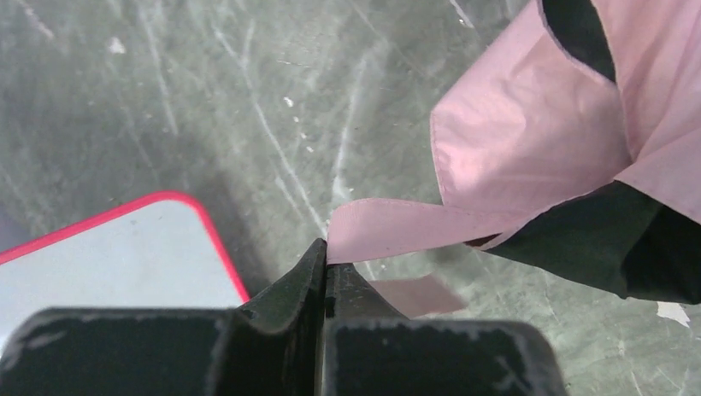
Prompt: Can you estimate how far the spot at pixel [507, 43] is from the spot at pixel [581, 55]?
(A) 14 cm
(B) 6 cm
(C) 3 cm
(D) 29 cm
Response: (C) 3 cm

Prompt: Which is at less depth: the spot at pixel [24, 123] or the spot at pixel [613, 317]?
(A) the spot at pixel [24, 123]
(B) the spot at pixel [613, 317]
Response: (B) the spot at pixel [613, 317]

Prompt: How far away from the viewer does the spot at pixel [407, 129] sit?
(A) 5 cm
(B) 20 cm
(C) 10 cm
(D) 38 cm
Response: (B) 20 cm

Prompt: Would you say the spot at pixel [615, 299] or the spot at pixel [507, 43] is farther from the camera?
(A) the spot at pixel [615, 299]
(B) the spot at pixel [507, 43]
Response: (A) the spot at pixel [615, 299]

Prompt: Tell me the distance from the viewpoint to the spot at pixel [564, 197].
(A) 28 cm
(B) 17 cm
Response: (B) 17 cm

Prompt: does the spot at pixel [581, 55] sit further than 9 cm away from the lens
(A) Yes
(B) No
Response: (A) Yes

